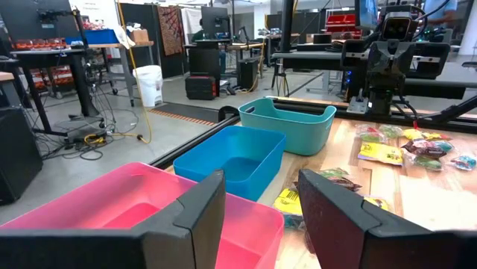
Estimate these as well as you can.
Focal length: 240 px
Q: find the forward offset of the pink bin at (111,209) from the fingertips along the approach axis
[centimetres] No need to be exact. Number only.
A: 19
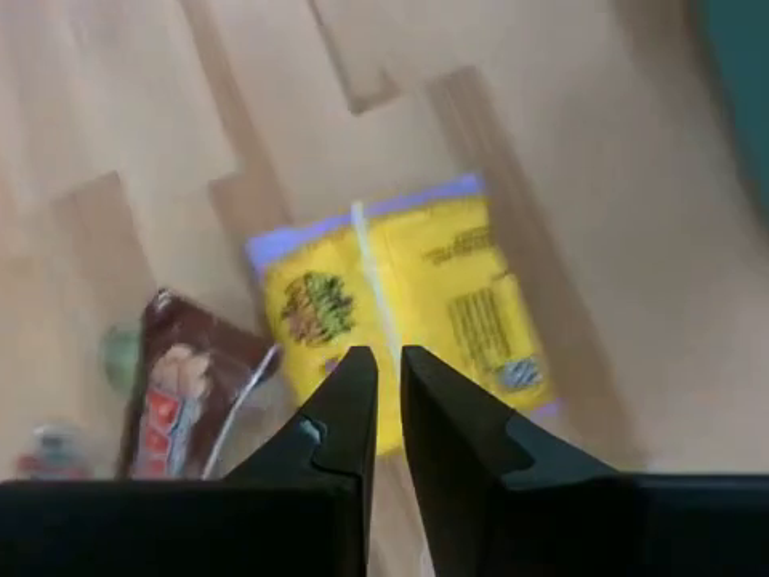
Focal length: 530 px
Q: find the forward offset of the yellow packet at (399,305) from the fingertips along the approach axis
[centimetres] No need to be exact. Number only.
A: 6
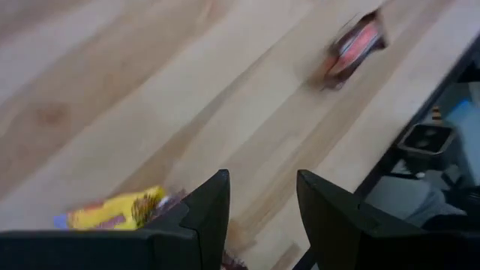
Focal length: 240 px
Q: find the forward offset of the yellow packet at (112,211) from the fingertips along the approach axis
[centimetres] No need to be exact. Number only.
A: 5
